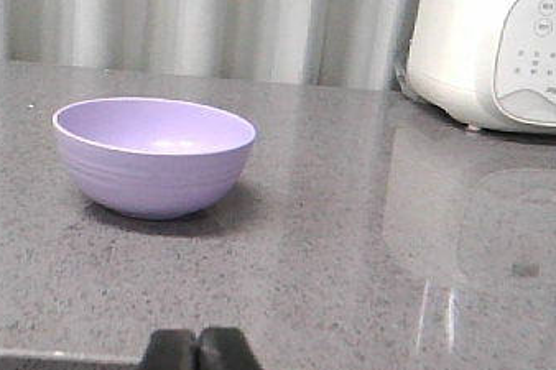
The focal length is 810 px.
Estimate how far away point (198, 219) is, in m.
0.537
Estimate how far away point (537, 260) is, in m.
0.523
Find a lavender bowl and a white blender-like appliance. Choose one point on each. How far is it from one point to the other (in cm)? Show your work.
Lavender bowl: at (147, 157), depth: about 47.5 cm
White blender-like appliance: at (535, 17), depth: about 75.2 cm
Offset in the image plane: about 36.5 cm
Depth offset = 75.2 - 47.5 = 27.7 cm
Distance = sqrt(offset in the image plane^2 + depth offset^2) = sqrt(36.5^2 + 27.7^2) = 45.8 cm
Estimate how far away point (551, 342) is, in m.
0.424
